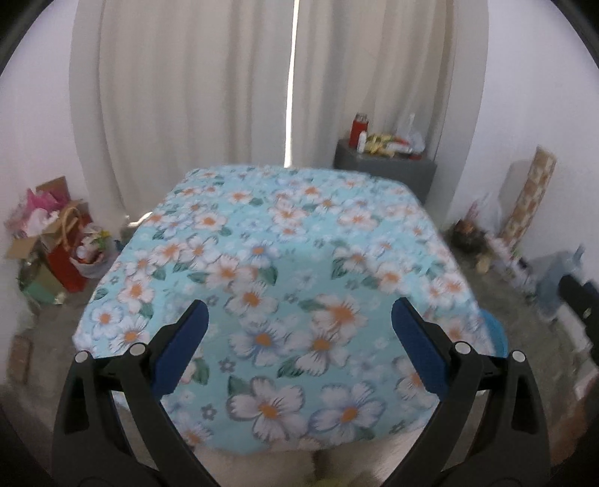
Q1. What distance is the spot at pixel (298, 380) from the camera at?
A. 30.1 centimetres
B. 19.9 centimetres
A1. B. 19.9 centimetres

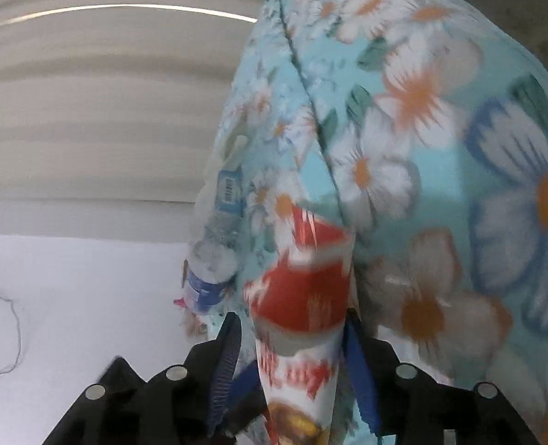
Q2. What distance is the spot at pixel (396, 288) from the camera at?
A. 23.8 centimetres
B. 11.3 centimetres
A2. B. 11.3 centimetres

